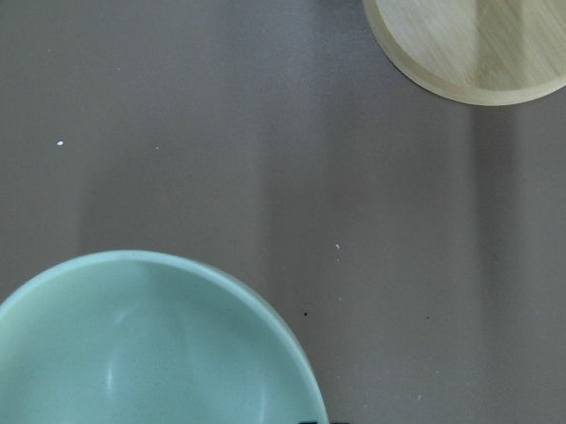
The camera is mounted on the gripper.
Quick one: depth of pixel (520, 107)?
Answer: About 0.261 meters.
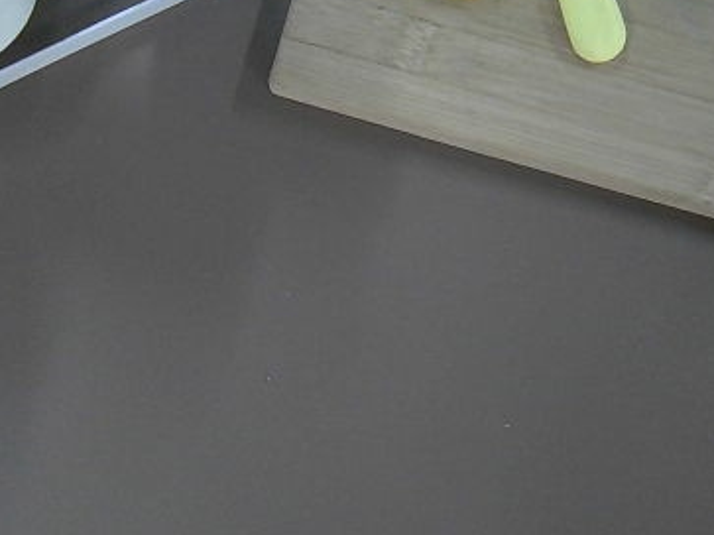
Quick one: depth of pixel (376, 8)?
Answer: About 0.371 meters.
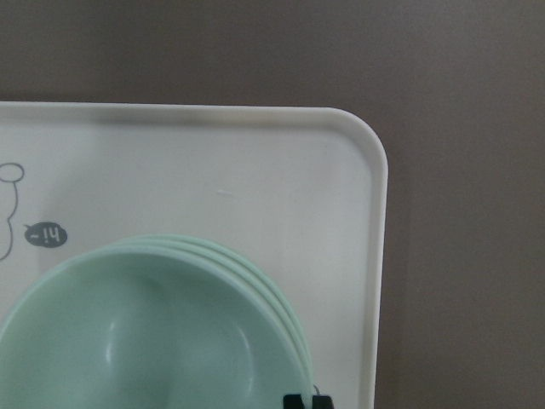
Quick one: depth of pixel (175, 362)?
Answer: About 0.206 meters.
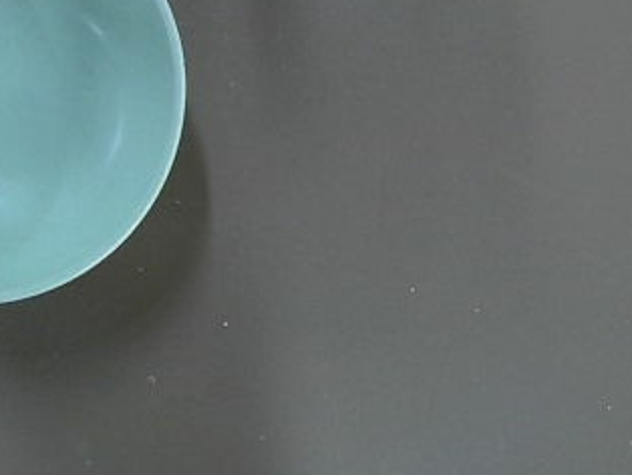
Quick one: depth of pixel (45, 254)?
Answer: About 0.315 meters.
